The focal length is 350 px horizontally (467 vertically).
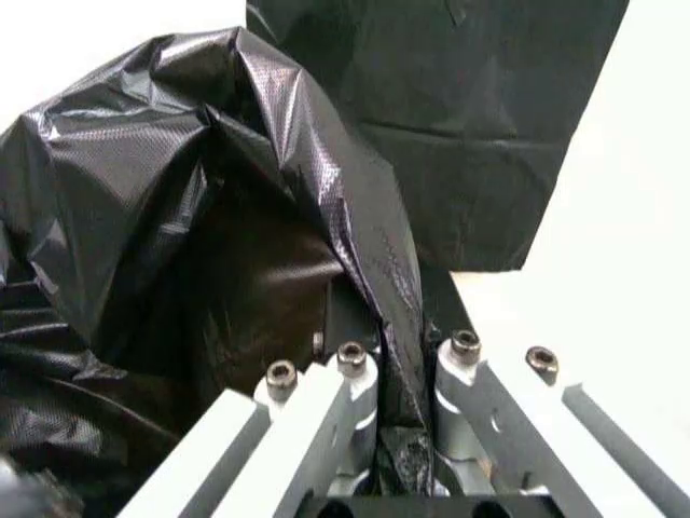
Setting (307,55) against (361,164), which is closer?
(361,164)

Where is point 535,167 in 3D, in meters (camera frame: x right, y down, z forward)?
(0.187, -0.067, 0.334)

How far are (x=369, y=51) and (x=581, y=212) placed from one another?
0.242m

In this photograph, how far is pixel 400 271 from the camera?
0.106 m

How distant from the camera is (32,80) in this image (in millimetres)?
397

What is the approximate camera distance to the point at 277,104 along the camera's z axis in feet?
0.366

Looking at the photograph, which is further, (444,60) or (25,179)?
(444,60)

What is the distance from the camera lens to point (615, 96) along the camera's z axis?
0.297 m

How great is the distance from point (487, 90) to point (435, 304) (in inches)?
9.63

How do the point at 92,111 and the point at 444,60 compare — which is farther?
the point at 444,60

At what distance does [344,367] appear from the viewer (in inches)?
3.50

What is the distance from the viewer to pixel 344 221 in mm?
105

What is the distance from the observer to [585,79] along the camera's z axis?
0.971ft

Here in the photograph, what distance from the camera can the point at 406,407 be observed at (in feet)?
0.317

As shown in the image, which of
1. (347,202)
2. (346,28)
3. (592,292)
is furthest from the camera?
(592,292)

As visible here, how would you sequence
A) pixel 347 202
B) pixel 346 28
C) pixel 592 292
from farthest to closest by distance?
pixel 592 292 > pixel 346 28 > pixel 347 202

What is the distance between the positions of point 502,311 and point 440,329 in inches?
13.81

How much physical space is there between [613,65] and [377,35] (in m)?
0.199

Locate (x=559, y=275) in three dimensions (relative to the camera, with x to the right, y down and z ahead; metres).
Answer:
(0.236, 0.012, 0.375)

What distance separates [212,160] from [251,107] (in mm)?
21

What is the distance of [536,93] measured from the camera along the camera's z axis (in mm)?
301

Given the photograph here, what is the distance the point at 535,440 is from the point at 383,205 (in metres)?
0.066

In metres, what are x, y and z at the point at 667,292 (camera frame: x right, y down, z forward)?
(0.324, 0.024, 0.341)
